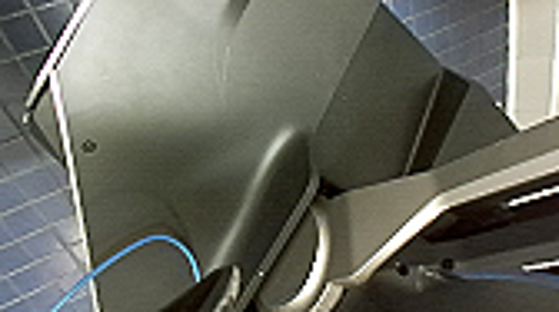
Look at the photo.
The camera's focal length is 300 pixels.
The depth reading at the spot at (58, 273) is 56 cm.
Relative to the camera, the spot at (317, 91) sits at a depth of 31 cm.
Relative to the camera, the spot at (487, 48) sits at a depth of 77 cm.
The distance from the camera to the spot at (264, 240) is 28 cm.
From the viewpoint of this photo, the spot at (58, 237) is 54 cm away.
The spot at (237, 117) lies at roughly 28 cm from the camera.
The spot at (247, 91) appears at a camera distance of 28 cm.
